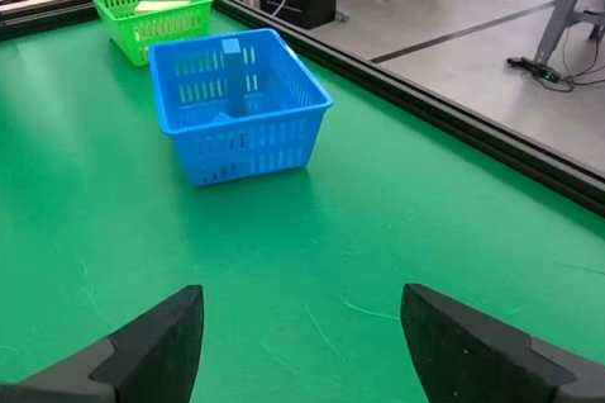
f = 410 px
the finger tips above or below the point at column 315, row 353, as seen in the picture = above
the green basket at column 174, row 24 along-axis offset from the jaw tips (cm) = 39.0
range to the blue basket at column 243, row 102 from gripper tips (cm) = 28.0
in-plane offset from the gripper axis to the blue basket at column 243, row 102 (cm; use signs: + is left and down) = (+2.5, -3.5)
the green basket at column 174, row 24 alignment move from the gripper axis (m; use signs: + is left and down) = (+0.104, -0.109)
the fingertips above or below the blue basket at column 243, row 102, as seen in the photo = below
